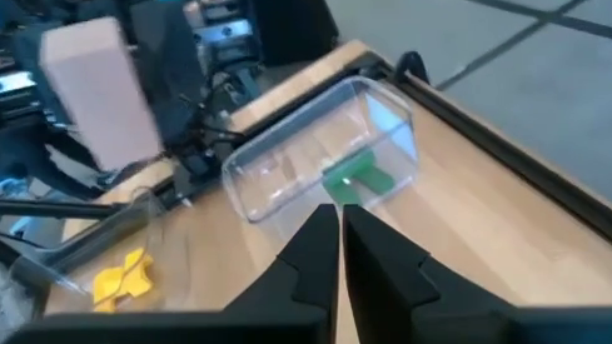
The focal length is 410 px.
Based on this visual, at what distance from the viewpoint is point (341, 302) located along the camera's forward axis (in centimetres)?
45.6

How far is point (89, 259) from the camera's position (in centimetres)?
70.3

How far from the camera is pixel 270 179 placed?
655 mm

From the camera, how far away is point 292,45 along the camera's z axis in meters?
2.491

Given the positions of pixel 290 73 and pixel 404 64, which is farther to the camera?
pixel 290 73

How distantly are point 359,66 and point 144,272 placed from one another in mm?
501

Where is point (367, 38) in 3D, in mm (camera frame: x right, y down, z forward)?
(381, -833, 2456)

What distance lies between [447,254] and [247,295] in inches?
16.34

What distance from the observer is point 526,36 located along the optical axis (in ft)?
6.033

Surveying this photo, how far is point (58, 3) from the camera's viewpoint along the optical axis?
0.238m

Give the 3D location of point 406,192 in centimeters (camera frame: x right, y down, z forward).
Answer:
(12.9, 2.5, 51.9)

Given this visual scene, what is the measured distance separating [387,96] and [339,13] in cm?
261.1

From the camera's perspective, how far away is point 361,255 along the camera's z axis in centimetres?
9.0

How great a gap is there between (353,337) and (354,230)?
369mm

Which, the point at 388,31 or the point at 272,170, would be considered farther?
the point at 388,31

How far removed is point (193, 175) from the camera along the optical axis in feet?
2.364

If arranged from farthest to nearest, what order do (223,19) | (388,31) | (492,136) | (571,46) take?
(388,31) → (571,46) → (492,136) → (223,19)

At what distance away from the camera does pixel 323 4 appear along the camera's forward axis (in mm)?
2427

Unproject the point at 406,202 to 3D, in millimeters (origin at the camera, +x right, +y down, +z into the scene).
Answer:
(126, 37, 509)

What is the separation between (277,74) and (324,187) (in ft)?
6.914

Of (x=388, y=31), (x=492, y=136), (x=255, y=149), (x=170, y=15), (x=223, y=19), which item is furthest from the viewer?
(x=388, y=31)

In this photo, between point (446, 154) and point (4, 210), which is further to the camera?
point (4, 210)

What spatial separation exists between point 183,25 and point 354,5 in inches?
113.87
